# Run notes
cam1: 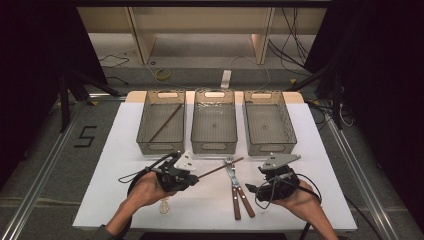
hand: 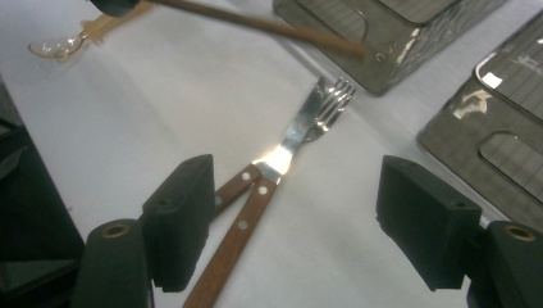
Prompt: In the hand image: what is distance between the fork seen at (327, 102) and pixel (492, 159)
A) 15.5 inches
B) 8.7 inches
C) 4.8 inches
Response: C)

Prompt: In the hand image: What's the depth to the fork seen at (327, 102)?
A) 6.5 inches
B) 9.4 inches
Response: B)

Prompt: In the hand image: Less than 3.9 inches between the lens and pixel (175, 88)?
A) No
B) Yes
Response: A)

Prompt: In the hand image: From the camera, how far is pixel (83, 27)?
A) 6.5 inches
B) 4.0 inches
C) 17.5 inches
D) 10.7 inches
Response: D)

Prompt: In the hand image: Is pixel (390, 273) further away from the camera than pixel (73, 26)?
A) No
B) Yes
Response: A)

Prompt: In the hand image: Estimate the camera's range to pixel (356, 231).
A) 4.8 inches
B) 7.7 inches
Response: B)

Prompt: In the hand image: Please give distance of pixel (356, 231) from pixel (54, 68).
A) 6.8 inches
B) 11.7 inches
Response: B)

